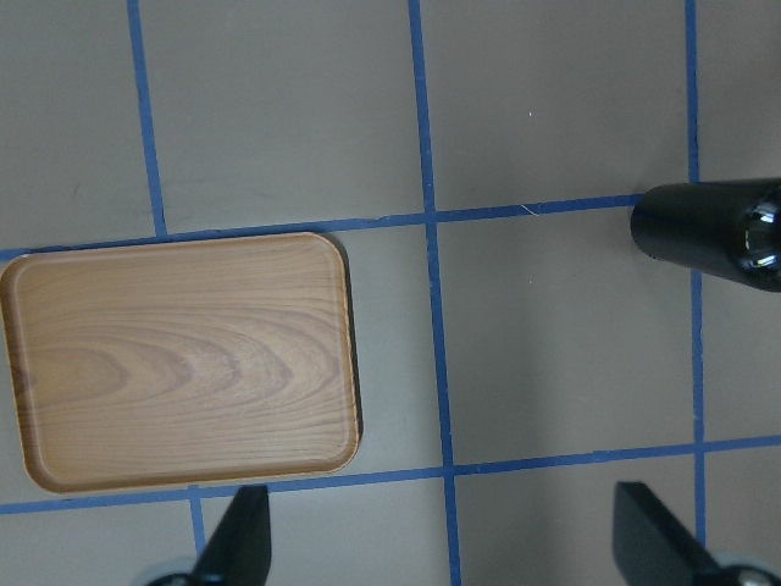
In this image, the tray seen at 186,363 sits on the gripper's left.
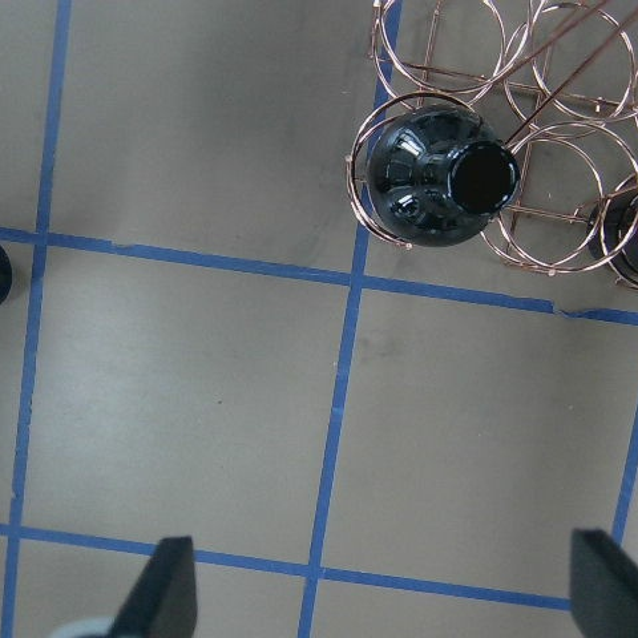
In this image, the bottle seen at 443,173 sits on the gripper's right.
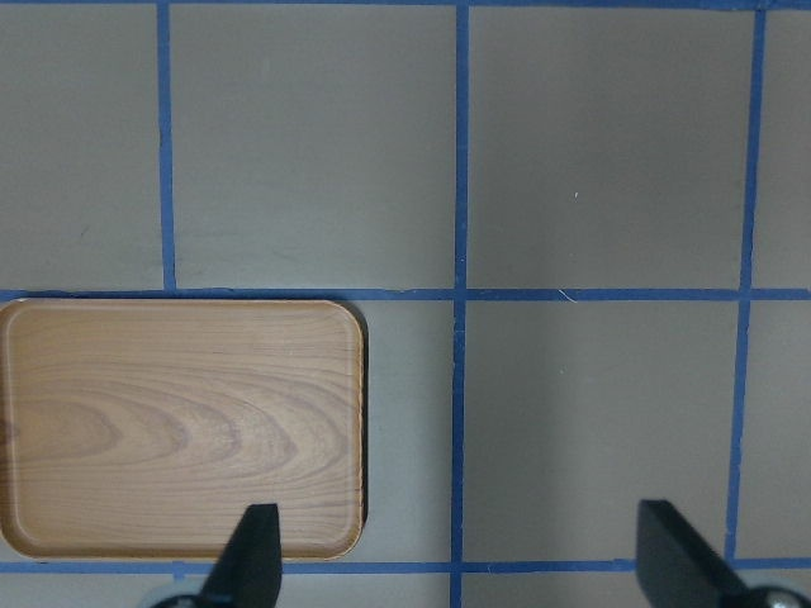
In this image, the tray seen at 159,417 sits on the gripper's left.
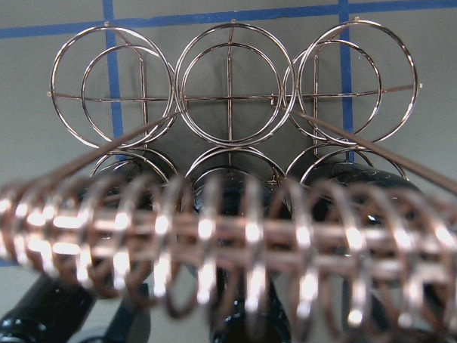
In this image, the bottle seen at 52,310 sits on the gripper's left.
